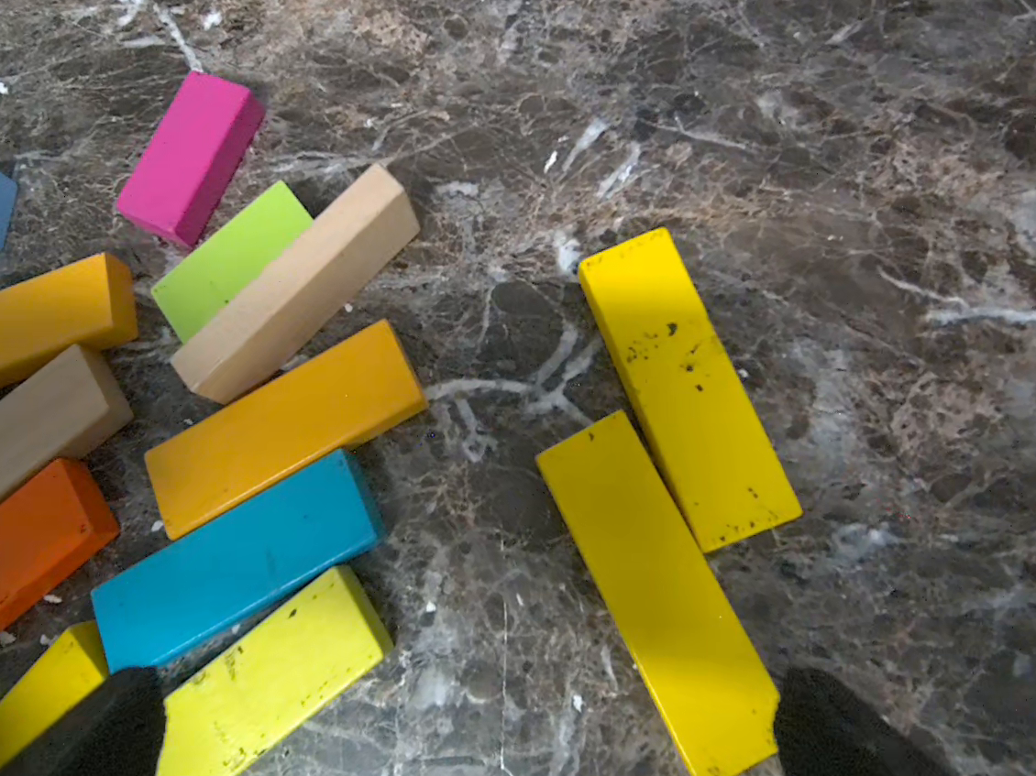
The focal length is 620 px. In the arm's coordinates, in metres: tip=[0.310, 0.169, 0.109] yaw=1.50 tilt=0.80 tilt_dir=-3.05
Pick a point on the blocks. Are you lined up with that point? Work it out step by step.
Blocks: at (283, 425)
Where the gripper would land if lowered vertically: (520, 632)
Error right in the image ≈ -0.074 m
Error up in the image ≈ 0.058 m
Image right, in the arm's axes = (cos(yaw), sin(yaw)) = (cos(1.50), sin(1.50)) = (0.071, 0.997)
Image up, in the arm's axes = (-sin(yaw), cos(yaw)) = (-0.997, 0.071)
Move = error right * image right + error up * image up = -0.074 * (0.071, 0.997) + 0.058 * (-0.997, 0.071) = (-0.063, -0.070) m
Target = tip + move = (0.310, 0.169) + (-0.063, -0.070) = (0.247, 0.099) m
Distance to move = sqrt((-0.063)^2 + (-0.070)^2) = 0.094 m
Lined up (within 0.02 m)? 0.094 >= 0.02, so no
